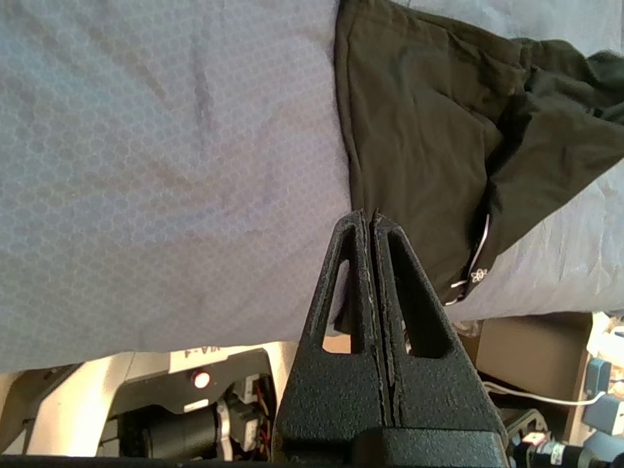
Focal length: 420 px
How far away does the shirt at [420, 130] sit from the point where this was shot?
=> Around 0.383 m
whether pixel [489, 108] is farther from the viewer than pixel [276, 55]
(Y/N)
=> Y
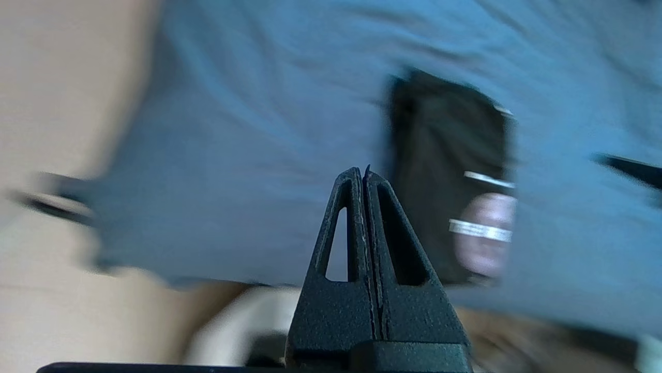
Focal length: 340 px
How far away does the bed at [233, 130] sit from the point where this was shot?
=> Around 0.378 m
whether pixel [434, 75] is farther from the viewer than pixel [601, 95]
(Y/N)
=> N
